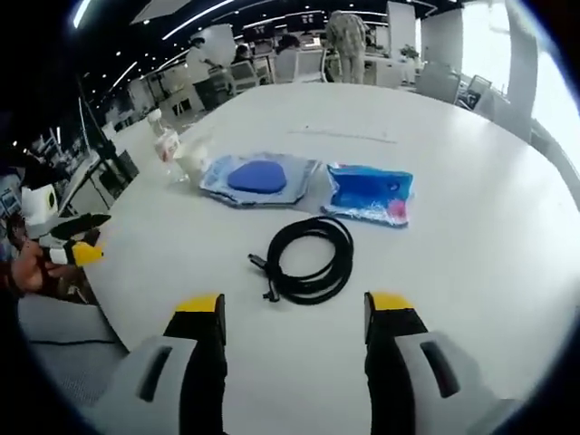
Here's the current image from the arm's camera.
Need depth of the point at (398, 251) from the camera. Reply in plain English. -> Around 0.210 m.
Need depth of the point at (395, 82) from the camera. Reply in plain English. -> Around 1.955 m.
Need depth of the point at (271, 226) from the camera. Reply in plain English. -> Around 0.264 m.
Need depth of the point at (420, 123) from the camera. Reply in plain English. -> Around 0.429 m.
